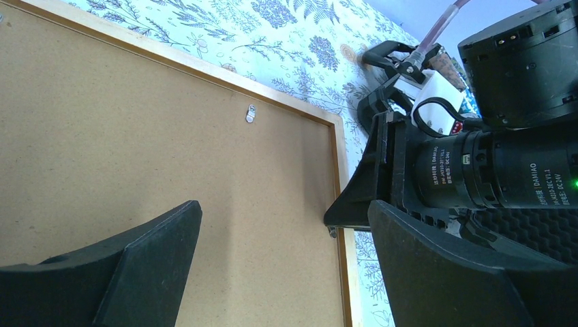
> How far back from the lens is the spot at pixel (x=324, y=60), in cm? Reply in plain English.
In camera coordinates, the spot at pixel (x=324, y=60) has a depth of 42.6cm.
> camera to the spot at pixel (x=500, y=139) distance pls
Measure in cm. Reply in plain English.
In this image, the depth of the spot at pixel (x=500, y=139) is roughly 18.5cm.
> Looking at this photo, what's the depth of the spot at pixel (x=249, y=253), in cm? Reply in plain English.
Seen from the camera, the spot at pixel (x=249, y=253) lies at a depth of 25.4cm.
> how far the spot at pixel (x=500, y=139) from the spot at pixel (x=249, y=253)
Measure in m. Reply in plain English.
The Euclidean distance from the spot at pixel (x=500, y=139) to the spot at pixel (x=249, y=253) measures 0.205m.
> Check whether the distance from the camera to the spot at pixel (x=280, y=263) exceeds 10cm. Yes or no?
Yes
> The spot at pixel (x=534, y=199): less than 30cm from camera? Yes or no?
Yes
